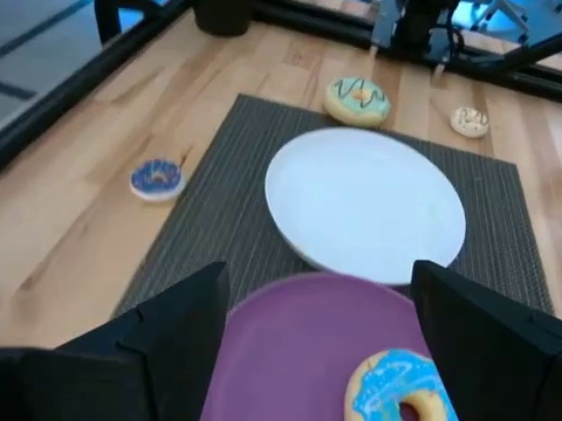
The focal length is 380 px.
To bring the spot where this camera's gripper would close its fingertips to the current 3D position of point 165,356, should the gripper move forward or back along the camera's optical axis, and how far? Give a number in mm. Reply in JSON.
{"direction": "back", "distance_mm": 42}

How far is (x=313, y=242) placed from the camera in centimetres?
33.2

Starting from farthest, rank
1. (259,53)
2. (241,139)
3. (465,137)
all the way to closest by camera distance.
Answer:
(259,53) → (465,137) → (241,139)

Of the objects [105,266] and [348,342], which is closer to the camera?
[348,342]

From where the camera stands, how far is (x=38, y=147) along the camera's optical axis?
0.38 m

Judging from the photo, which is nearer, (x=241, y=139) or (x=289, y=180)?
(x=289, y=180)

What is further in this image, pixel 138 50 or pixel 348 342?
pixel 138 50

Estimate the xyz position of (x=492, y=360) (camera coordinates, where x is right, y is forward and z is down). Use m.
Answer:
(0.039, 0.069, 0.028)

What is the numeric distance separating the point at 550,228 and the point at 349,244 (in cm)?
24.0

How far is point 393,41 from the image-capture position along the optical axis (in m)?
0.59

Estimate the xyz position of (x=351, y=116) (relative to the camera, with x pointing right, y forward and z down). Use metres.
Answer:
(0.084, 0.450, -0.112)

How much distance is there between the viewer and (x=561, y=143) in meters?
0.52

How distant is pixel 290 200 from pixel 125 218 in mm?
149

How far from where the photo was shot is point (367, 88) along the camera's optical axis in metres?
0.48

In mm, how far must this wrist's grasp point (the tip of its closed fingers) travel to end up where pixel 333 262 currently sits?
207

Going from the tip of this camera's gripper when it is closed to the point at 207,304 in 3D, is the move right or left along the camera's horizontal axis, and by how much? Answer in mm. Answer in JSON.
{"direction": "left", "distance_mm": 29}

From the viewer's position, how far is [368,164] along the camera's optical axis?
42.2cm

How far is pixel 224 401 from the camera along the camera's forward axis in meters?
0.24

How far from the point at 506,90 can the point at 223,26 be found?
452mm

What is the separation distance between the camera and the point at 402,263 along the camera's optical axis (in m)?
0.33

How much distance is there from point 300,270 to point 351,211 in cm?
8.8

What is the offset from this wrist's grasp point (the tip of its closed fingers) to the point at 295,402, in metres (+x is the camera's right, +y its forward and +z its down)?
(-0.003, 0.141, 0.108)

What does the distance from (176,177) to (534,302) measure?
13.69 inches

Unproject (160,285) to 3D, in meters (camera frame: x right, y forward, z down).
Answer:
(-0.094, 0.299, 0.059)

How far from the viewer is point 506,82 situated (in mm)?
590

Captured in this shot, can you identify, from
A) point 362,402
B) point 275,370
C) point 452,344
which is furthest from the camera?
point 275,370

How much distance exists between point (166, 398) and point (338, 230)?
11.57 inches
